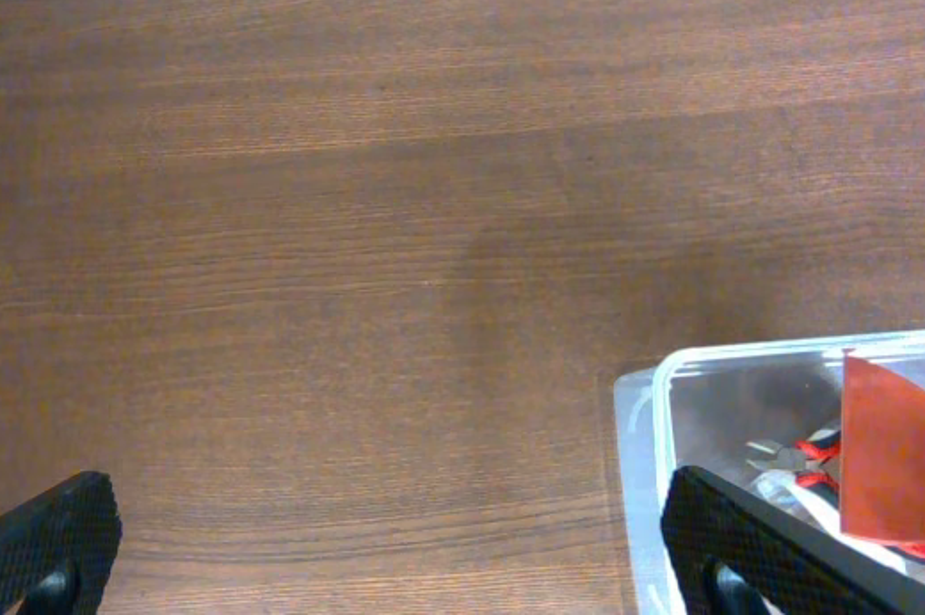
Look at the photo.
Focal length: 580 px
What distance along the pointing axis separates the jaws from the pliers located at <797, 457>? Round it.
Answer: Roughly 19 cm ahead of the tips.
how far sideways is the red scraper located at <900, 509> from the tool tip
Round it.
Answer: It comes to 26 cm to the right.
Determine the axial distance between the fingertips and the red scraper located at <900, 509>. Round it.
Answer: About 15 cm, forward only.
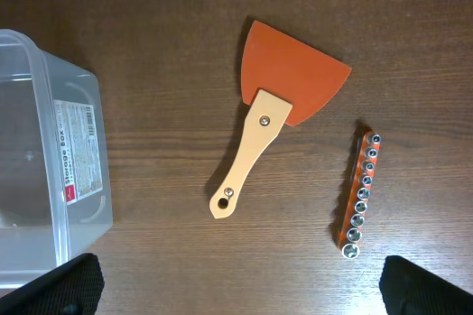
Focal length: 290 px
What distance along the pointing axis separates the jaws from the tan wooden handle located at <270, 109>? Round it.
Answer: Roughly 19 cm ahead of the tips.
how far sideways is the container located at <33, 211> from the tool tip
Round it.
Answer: It comes to 23 cm to the left.
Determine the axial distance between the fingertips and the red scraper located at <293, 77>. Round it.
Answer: About 20 cm, forward only.
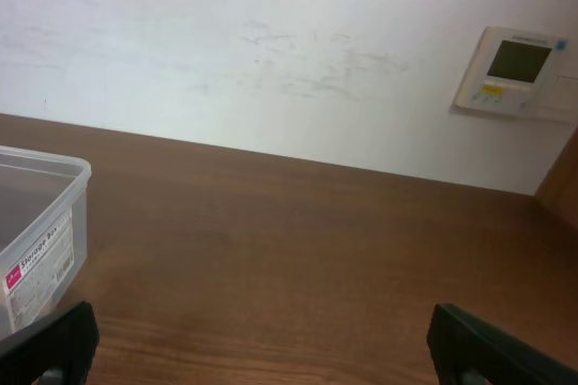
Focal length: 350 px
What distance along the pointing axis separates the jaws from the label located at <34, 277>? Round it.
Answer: Roughly 12 cm ahead of the tips.
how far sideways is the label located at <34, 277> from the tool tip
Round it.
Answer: It comes to 15 cm to the left.
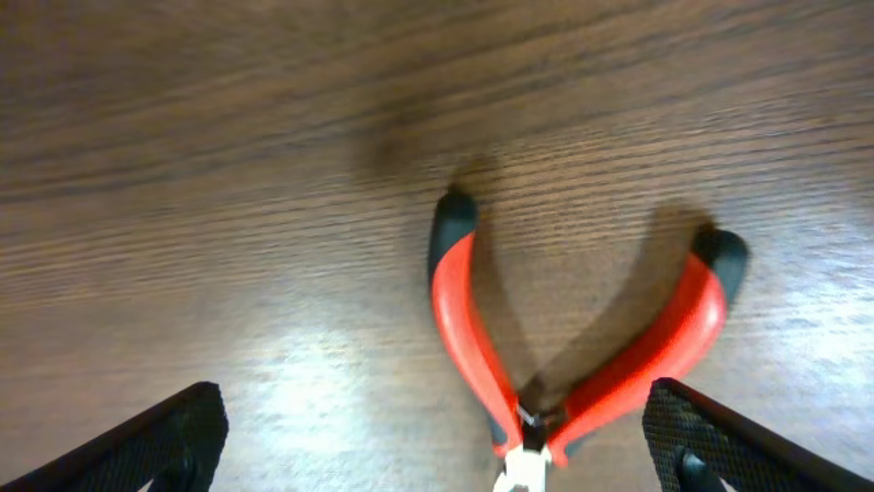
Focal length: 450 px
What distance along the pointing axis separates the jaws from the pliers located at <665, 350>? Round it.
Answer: Roughly 2 cm ahead of the tips.
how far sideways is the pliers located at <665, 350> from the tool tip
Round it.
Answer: It comes to 6 cm to the right.
